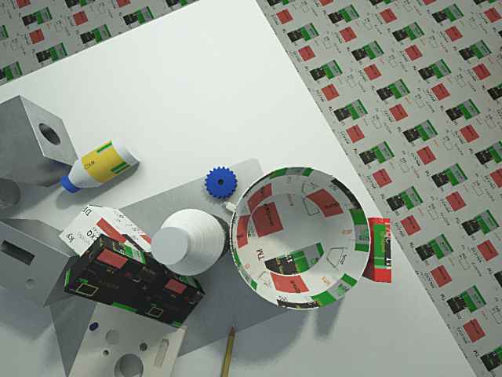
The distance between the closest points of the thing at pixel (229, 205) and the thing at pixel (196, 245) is 0.017 m.
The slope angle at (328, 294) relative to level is 87°.
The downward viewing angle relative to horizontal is 80°.
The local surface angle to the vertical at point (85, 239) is 90°.
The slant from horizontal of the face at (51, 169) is 90°.
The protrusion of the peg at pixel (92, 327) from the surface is 0.007 m.
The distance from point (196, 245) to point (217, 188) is 0.186 m.
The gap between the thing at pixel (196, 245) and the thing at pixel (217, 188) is 0.030 m.
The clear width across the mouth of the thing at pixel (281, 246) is 0.168 m.
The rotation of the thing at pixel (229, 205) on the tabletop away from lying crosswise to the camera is 29°.
